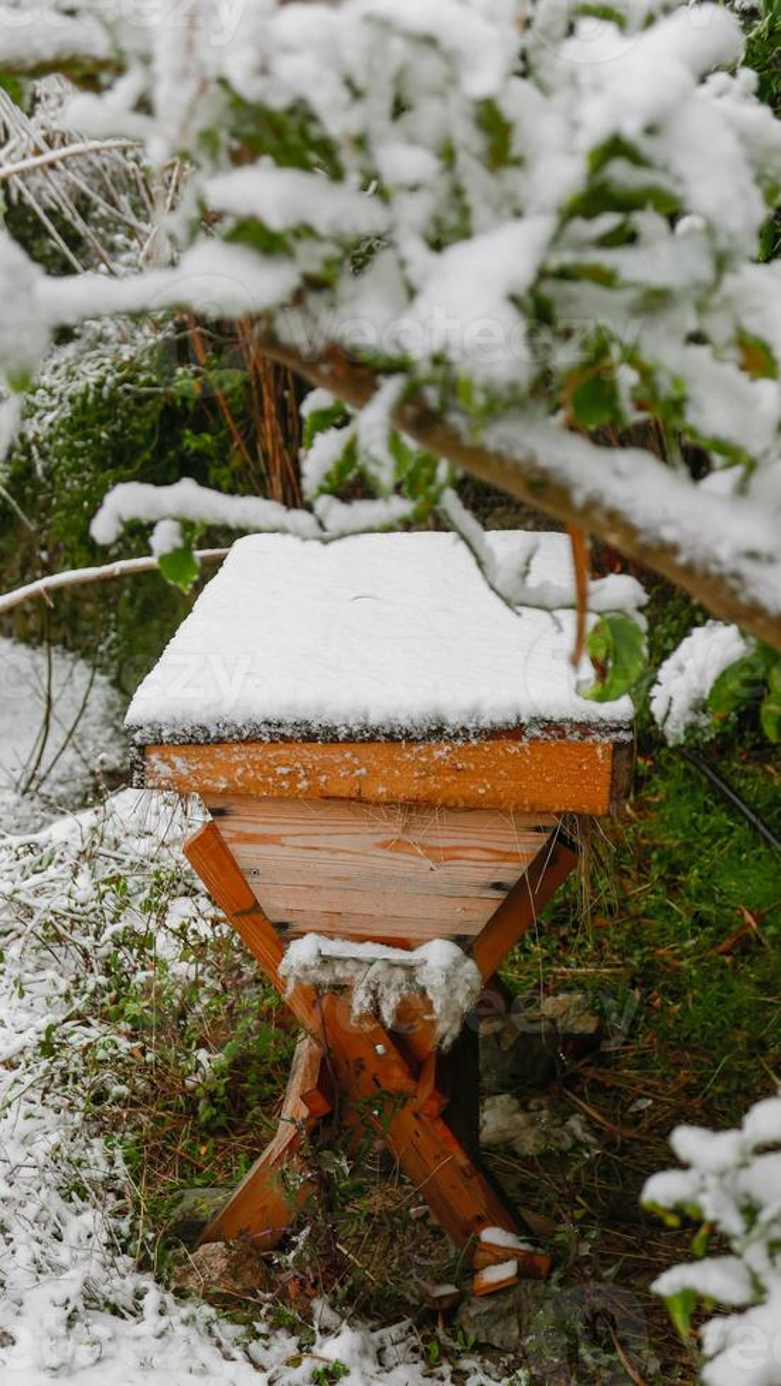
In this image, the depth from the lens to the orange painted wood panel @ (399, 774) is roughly 2.28 m.
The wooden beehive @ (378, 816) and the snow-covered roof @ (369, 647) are 0.23 m apart.
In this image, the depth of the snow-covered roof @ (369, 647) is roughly 2.39 m.
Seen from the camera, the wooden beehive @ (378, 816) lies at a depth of 2.37 m.
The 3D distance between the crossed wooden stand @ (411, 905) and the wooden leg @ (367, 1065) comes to 0.32 m.
